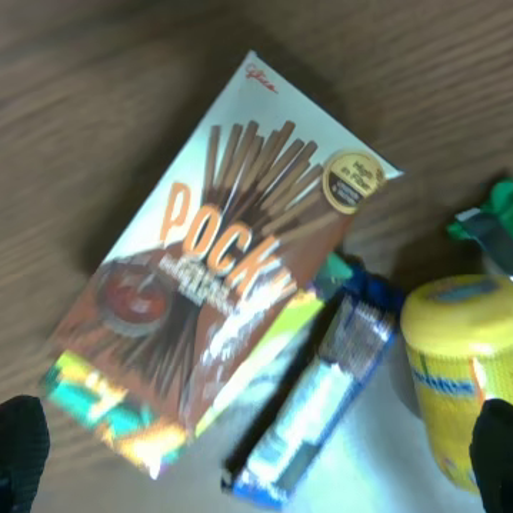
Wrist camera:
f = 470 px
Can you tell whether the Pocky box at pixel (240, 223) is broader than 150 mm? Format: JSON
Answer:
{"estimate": false}
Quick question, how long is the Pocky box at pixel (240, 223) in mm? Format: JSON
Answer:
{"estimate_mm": 143}
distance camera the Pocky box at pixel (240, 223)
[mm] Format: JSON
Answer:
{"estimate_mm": 183}
